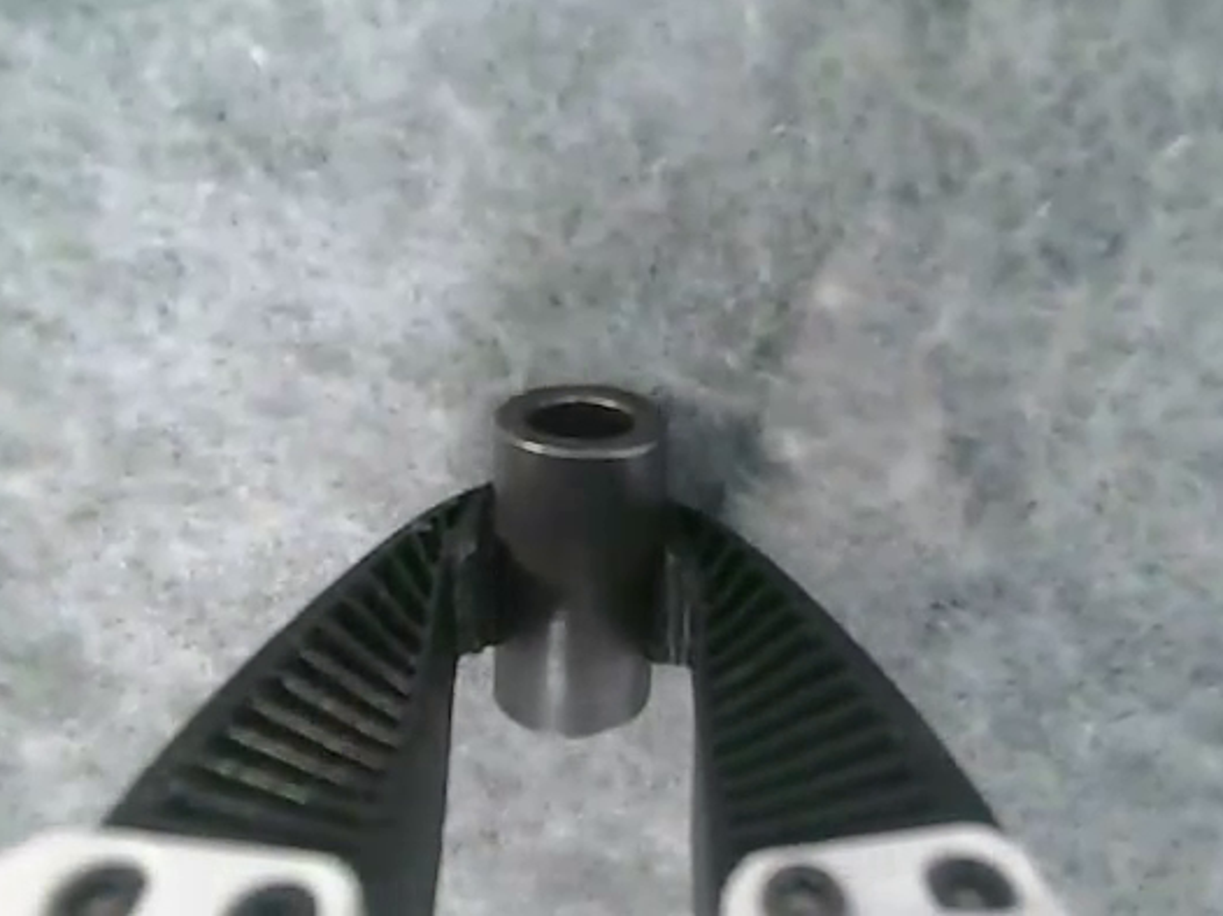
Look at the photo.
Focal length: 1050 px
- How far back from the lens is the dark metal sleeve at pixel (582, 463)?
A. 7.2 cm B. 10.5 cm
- B
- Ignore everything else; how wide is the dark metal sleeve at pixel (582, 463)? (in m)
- 0.016 m.
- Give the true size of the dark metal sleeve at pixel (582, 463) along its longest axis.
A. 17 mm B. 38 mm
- B
